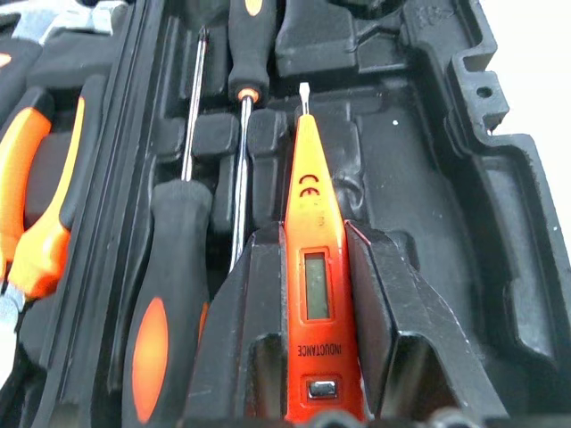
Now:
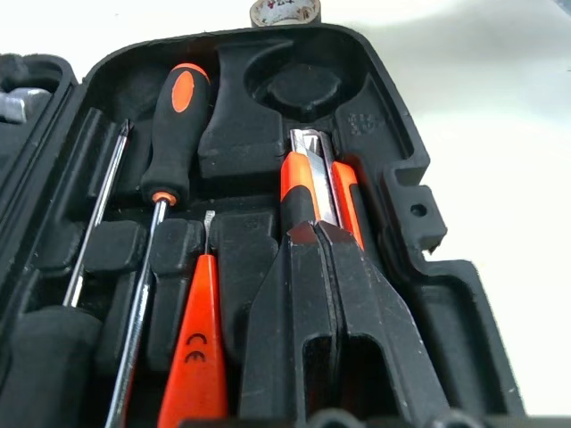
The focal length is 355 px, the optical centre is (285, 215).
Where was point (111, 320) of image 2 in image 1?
[219, 192]
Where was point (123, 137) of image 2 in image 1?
[203, 43]
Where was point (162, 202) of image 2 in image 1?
[248, 99]
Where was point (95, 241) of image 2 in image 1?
[199, 130]
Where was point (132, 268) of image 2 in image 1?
[231, 152]
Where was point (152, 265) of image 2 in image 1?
[248, 148]
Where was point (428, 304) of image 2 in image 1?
[487, 171]
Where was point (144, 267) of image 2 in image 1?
[241, 151]
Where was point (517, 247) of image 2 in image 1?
out of view
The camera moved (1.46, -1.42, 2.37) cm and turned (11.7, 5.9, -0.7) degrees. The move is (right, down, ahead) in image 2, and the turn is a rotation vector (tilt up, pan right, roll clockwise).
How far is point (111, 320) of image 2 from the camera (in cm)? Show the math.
Match in image 1: (219, 192)
Lens distortion: small
Without the rotation = (219, 192) rotated by (-11.7, -5.9, 0.7) degrees = (179, 264)
Disparity in x = 179 - 111 = 68 px
Pixels from centre = 179 - 285 = -106 px
Depth = (focal length * move right - pixels from centre * move ahead) / disparity = (355 * 1.46 - (-106) * 2.37) / 68 = (518.3 - (-251.22)) / 68 = 769.52 / 68 = 11.3 cm
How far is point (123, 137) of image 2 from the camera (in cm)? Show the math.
Match in image 1: (203, 43)
Lens distortion: small
Without the rotation = (203, 43) rotated by (-11.7, -5.9, 0.7) degrees = (173, 121)
Disparity in x = 173 - 123 = 50 px
Pixels from centre = 173 - 285 = -112 px
Depth = (focal length * move right - pixels from centre * move ahead) / disparity = (355 * 1.46 - (-112) * 2.37) / 50 = (518.3 - (-265.44)) / 50 = 783.74 / 50 = 15.7 cm
